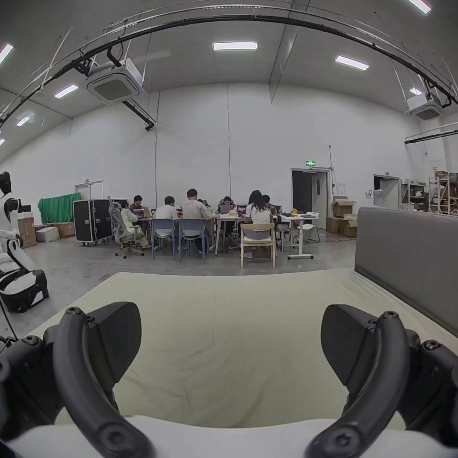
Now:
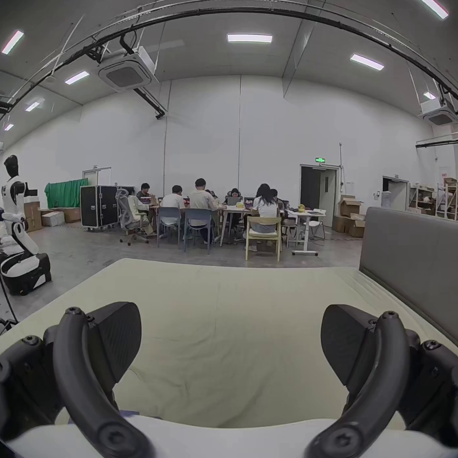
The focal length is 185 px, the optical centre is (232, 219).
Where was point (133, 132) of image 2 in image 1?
[123, 144]
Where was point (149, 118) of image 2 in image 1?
[138, 130]
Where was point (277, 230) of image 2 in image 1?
[271, 235]
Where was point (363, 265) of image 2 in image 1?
[358, 266]
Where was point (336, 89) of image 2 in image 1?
[323, 91]
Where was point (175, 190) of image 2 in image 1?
[167, 201]
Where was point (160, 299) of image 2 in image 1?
[157, 312]
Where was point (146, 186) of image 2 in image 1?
[139, 198]
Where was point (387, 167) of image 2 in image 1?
[378, 165]
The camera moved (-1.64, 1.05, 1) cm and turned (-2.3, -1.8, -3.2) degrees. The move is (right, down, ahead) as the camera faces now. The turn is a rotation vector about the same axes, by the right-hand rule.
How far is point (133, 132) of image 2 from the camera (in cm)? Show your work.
In image 1: (123, 144)
Lens distortion: too large to triangulate
Depth by eye ~ 591.2 cm
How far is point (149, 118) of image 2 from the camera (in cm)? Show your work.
In image 1: (138, 130)
Lens distortion: too large to triangulate
Depth by eye ~ 582.3 cm
